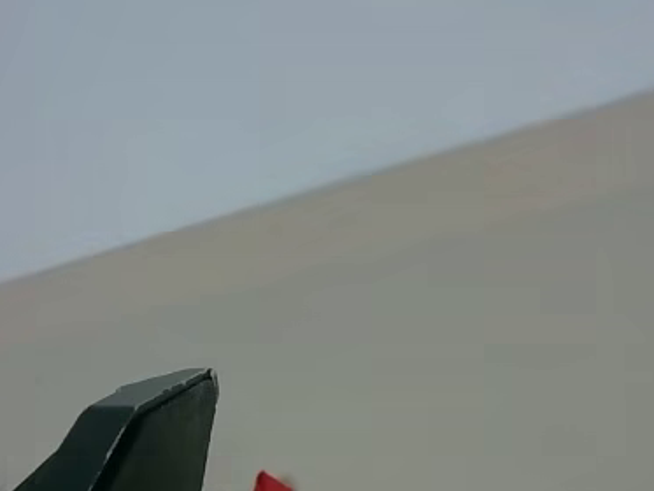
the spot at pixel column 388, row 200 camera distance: 57.0 centimeters
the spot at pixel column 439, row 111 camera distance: 59.3 centimeters
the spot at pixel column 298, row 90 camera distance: 60.8 centimeters
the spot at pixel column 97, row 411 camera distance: 7.7 centimeters
